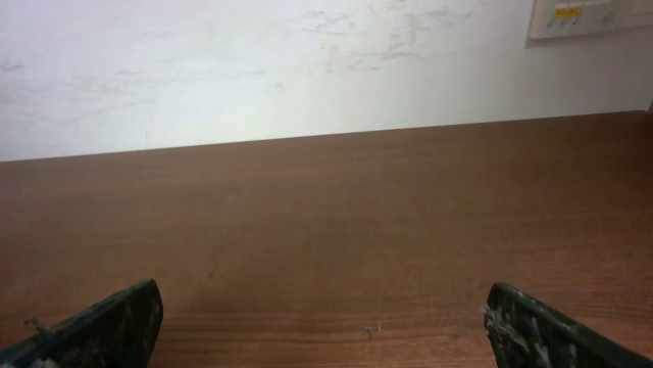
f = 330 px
How far away does pixel (334,136) sit from the point where this was shot? Report lengths in cm. Round it.
Answer: 61 centimetres.
Estimate the distance between the camera and pixel (156,167). Report lengths in cm. Round it.
Answer: 57 centimetres.
pixel (397,142) further than 30 centimetres from cam
Answer: Yes.
